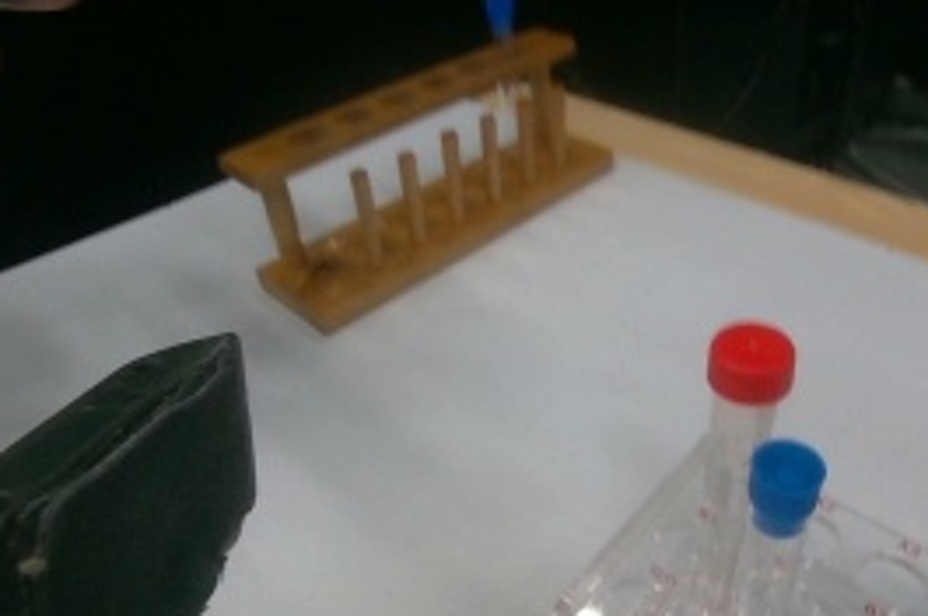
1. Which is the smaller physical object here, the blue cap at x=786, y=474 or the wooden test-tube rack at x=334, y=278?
the blue cap
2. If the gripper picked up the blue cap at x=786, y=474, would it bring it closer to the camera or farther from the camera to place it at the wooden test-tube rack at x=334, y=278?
farther
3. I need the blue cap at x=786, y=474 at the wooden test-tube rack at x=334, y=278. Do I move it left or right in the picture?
left
